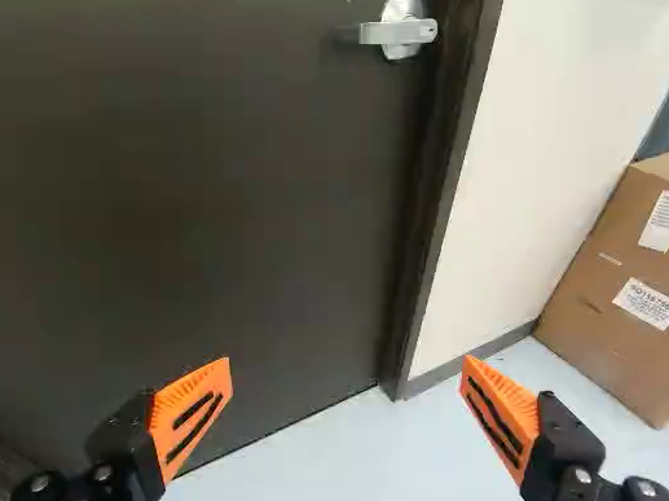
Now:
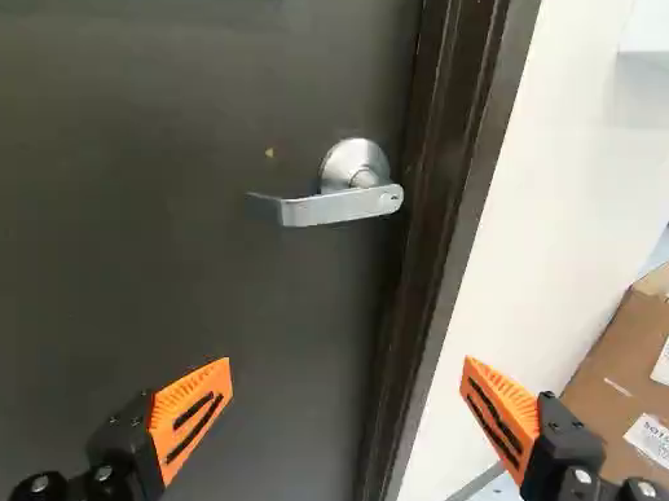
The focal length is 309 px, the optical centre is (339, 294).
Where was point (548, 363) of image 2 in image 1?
[549, 230]
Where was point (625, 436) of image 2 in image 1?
[614, 301]
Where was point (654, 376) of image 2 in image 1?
[641, 241]
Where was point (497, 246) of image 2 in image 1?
[505, 88]
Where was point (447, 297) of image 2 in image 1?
[465, 123]
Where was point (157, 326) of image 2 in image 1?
[273, 132]
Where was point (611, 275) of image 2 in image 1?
[607, 146]
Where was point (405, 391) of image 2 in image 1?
[431, 215]
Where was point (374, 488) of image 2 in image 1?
[402, 323]
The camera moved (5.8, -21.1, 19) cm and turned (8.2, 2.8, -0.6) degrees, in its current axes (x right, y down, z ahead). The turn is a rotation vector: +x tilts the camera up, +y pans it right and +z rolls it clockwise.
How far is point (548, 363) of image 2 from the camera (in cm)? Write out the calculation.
Same point in image 1: (549, 230)
Lens distortion: small
With the camera's turn undone = (549, 230) rotated by (-8.2, -2.8, 0.6) degrees = (524, 278)
Shift in y = 278 - 363 = -85 px
Pixels from centre = 278 - 294 = -16 px
Depth = (focal length · move down - pixels from centre · move ahead) / shift = (309 · (-21.1) - (-16) · 19) / (-85) = (-6519.9 - (-304)) / (-85) = -6215.9 / (-85) = 73.1 cm
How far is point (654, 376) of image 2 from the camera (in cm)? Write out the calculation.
Same point in image 1: (641, 241)
Lens distortion: too large to triangulate
Depth by eye ≈ 74.4 cm
